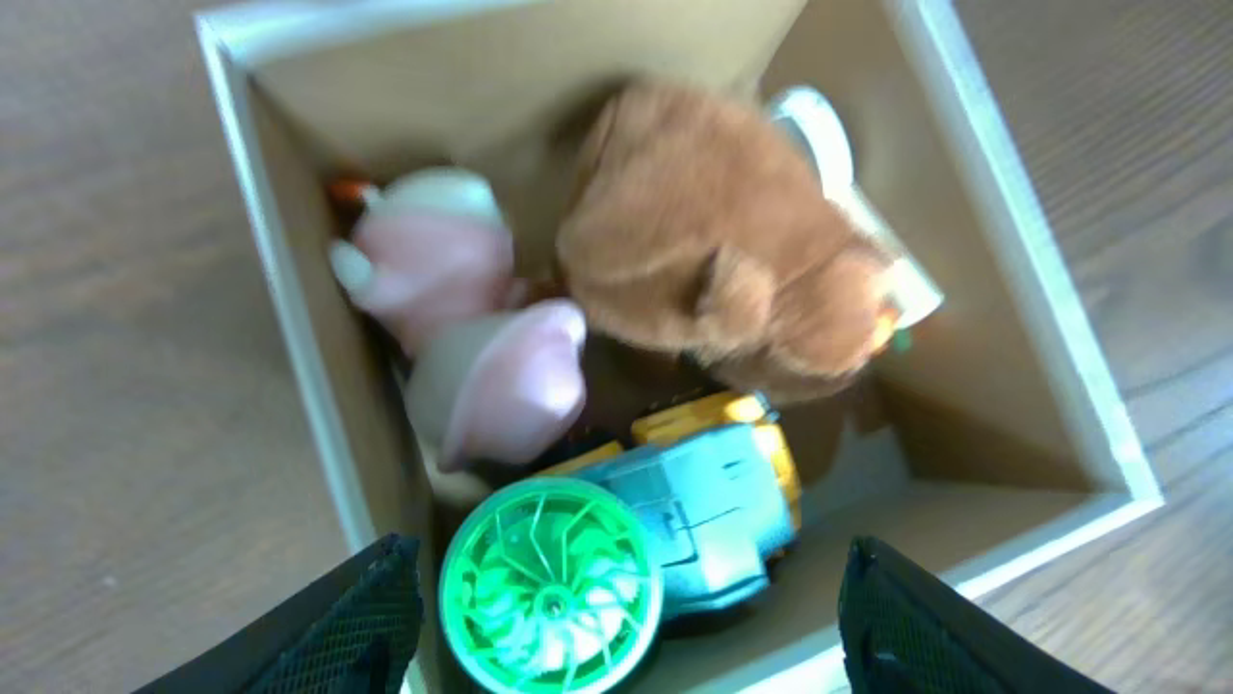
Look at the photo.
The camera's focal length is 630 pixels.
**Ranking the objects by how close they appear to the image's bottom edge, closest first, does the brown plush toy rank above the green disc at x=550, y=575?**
no

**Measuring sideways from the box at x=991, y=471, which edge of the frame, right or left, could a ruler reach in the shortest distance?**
right

